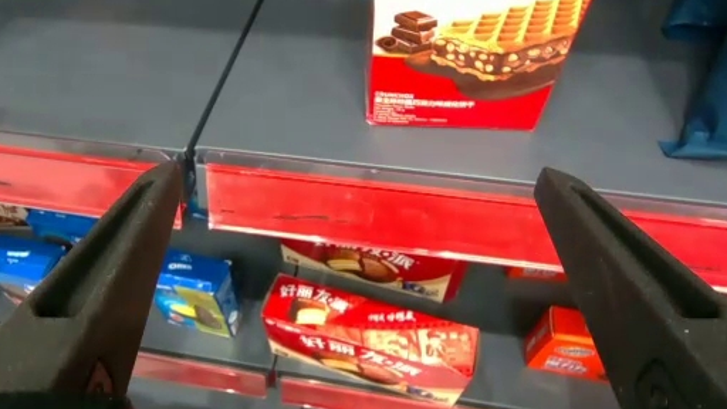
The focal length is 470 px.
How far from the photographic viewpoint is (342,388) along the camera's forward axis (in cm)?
57.5

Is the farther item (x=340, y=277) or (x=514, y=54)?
(x=340, y=277)

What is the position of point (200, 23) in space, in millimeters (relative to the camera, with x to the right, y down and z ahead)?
(-124, -138, 341)

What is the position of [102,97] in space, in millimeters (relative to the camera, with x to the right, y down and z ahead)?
(-171, -70, 290)

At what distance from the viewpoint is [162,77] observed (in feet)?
0.99

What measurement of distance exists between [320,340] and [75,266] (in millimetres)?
460

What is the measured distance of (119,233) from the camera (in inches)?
3.58

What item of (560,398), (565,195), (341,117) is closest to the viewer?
(565,195)

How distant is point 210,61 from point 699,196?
0.990ft

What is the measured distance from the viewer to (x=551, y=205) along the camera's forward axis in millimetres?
119

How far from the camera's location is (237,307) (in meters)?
0.59

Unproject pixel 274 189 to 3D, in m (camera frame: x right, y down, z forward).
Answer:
(-0.051, -0.008, 0.261)

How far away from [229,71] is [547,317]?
43.9 centimetres

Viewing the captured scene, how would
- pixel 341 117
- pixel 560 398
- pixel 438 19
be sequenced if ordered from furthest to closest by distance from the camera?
pixel 560 398
pixel 341 117
pixel 438 19

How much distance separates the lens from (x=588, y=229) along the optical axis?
0.10m

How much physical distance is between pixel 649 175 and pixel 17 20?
0.46 meters

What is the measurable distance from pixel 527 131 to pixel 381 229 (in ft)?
0.34

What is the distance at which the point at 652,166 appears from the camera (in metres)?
0.26

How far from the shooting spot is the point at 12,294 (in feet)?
1.87

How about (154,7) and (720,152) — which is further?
(154,7)

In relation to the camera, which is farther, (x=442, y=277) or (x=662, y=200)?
(x=442, y=277)

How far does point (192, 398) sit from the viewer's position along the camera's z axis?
849 mm

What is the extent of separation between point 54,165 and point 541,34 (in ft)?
0.93
